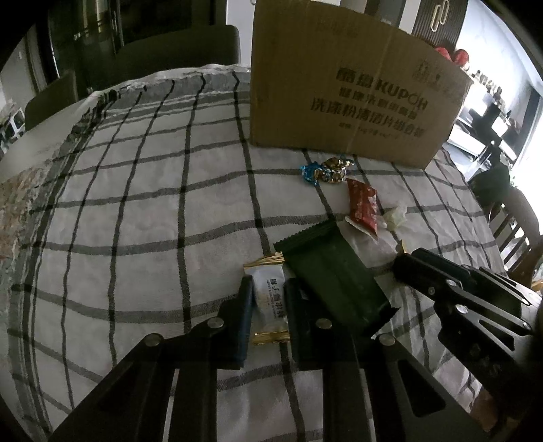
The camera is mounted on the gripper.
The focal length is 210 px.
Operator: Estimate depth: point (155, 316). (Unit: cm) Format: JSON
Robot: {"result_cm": 11.3}
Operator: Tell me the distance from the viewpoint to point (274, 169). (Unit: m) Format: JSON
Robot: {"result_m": 0.185}
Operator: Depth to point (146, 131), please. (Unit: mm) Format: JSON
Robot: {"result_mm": 209}
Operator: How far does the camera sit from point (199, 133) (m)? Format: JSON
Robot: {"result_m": 0.208}
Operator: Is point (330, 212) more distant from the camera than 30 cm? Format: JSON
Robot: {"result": false}
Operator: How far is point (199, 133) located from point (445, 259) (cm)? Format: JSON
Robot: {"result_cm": 26.3}
